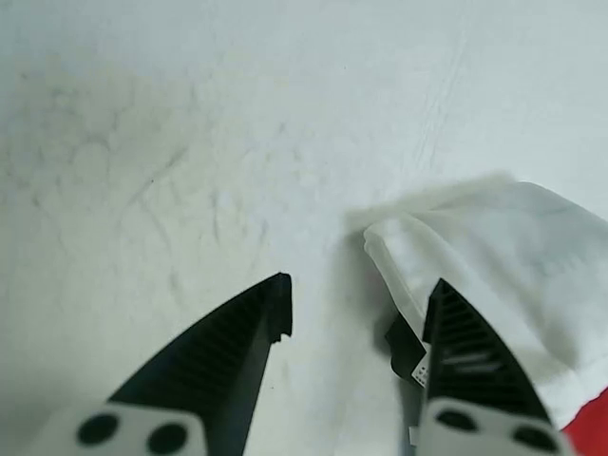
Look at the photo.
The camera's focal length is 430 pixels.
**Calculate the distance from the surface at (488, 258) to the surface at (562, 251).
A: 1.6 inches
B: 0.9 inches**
A: 1.6 inches

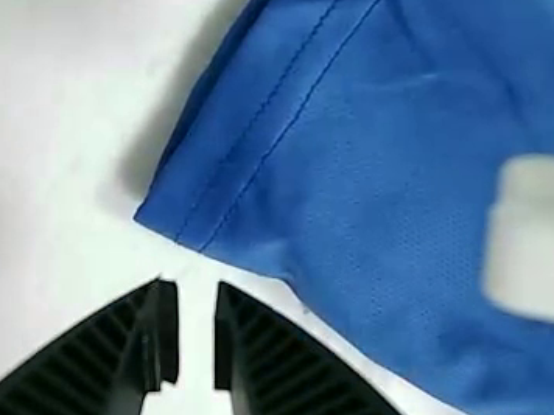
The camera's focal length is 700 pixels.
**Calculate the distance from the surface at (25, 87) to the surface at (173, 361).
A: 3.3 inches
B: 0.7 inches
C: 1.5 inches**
A: 3.3 inches

